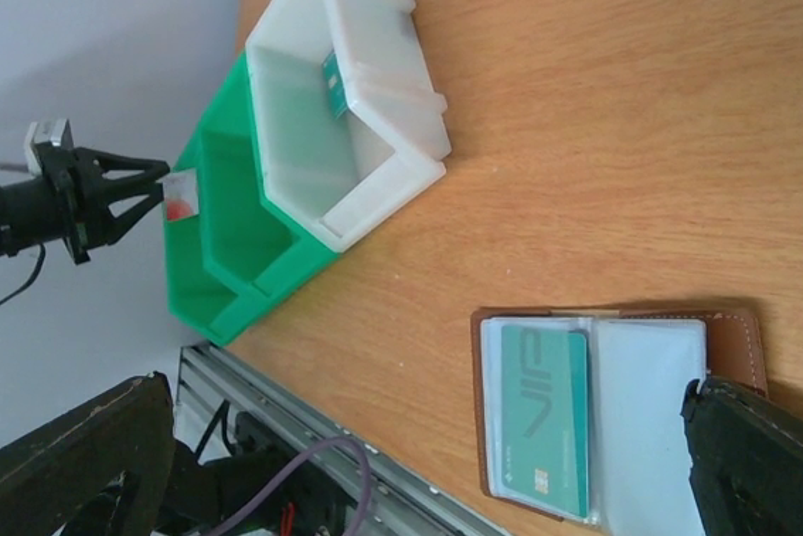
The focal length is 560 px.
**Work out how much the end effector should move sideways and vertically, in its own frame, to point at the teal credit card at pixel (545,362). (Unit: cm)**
right 6.0, down 11.9

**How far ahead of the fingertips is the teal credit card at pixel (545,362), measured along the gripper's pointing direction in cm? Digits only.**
14.8

